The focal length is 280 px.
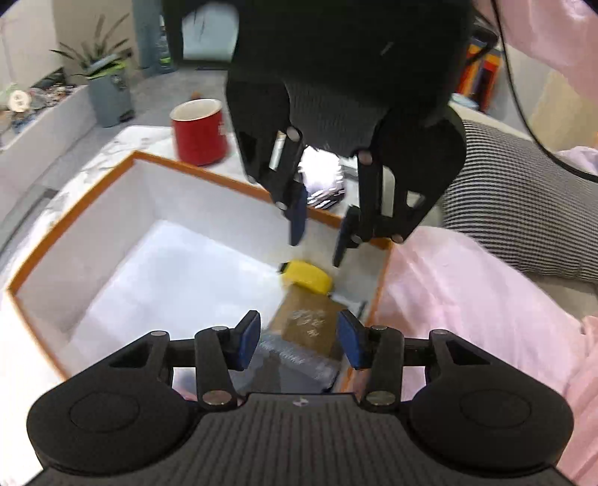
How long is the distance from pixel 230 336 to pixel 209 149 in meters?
0.321

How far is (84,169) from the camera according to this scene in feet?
1.200

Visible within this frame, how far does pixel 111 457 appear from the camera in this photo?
3.4cm

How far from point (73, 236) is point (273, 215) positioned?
20.5 cm

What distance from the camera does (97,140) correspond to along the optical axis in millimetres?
1140

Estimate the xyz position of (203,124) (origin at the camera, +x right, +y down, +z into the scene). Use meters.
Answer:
(-0.126, -0.169, 0.324)

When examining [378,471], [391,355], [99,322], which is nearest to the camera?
[378,471]

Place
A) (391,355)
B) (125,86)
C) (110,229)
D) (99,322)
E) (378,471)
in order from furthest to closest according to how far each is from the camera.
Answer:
(125,86) > (110,229) > (99,322) > (391,355) > (378,471)

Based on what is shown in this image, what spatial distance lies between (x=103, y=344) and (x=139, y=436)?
22.9 cm

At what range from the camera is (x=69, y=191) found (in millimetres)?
331

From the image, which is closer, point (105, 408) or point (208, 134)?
point (105, 408)

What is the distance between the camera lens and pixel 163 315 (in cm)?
23.2

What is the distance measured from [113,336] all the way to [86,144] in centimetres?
151.6

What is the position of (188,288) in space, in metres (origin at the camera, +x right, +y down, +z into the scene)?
(-0.106, 0.033, 0.250)

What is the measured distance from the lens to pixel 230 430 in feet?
0.161

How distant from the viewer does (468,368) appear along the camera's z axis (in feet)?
0.212

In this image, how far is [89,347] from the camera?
202mm

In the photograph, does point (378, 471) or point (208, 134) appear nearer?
point (378, 471)

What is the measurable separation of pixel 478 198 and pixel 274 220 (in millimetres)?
239

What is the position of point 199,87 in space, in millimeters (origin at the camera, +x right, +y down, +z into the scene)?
(-660, -1093, 1523)

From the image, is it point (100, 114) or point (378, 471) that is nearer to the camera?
point (378, 471)

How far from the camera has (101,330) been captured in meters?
0.214

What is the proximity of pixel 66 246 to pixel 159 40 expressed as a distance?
2.325 m
